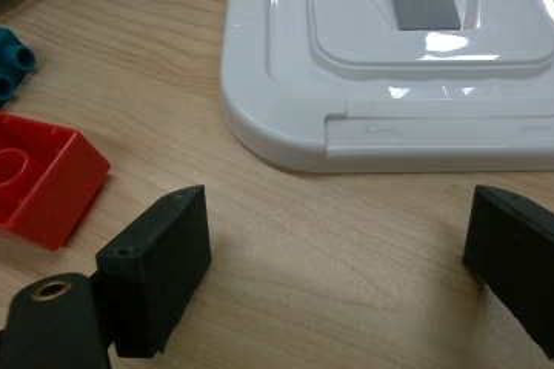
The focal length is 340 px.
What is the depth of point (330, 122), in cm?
11.2
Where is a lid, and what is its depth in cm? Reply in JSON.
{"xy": [423, 93], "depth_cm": 12.7}
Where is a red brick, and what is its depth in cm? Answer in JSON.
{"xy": [37, 188], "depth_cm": 8.6}
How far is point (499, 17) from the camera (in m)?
0.139
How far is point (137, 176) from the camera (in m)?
0.115
